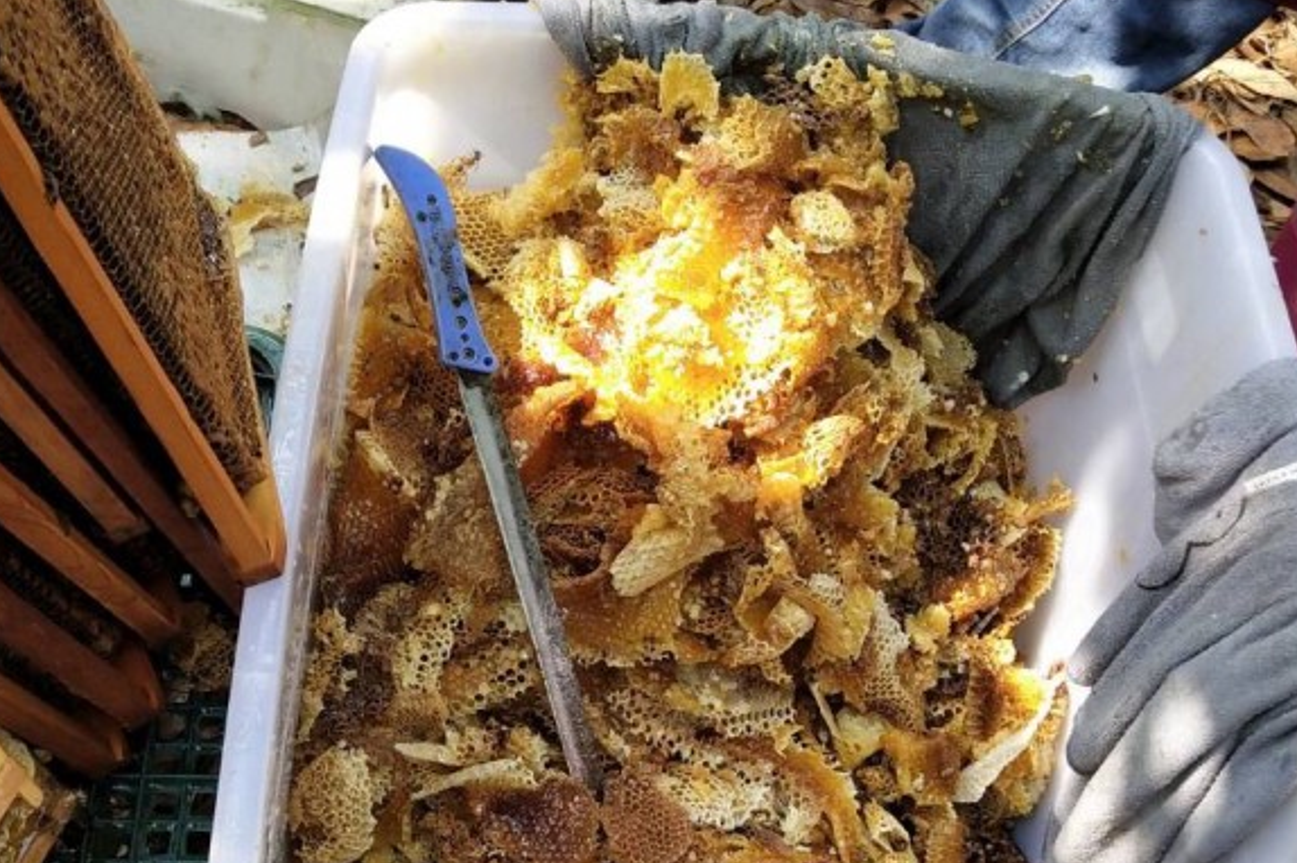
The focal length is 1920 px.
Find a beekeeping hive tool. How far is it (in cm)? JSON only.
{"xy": [495, 446], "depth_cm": 89.6}
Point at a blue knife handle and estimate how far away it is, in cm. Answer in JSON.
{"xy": [439, 260], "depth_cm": 93.2}
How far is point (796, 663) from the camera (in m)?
0.951
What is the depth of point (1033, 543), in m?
1.017
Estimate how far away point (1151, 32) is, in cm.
112.4
